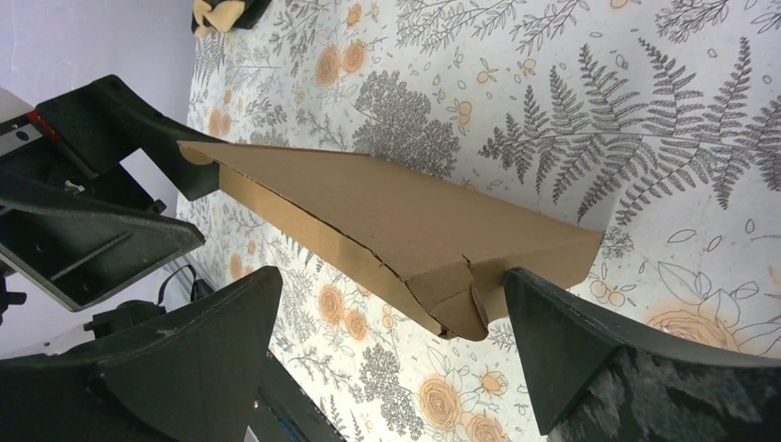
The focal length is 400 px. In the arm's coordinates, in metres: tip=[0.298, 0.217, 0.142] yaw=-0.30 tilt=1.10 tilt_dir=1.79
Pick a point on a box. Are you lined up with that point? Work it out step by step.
Box: at (424, 238)
Where the gripper would land, going straight down: (392, 274)
Gap right in the image ≈ 0.001 m
Gap up in the image ≈ 0.013 m
Image right, in the arm's axes = (cos(yaw), sin(yaw)) = (cos(-0.30), sin(-0.30)) = (0.955, -0.296)
Image up, in the arm's axes = (-sin(yaw), cos(yaw)) = (0.296, 0.955)
Move = gap right · image right + gap up · image up = 0.001 · (0.955, -0.296) + 0.013 · (0.296, 0.955) = (0.005, 0.012) m
Target = tip + move = (0.298, 0.217) + (0.005, 0.012) = (0.303, 0.229) m
Distance to move = √(0.005² + 0.012²) = 0.013 m
Lined up (within 0.02 m)? 0.013 < 0.02, so yes
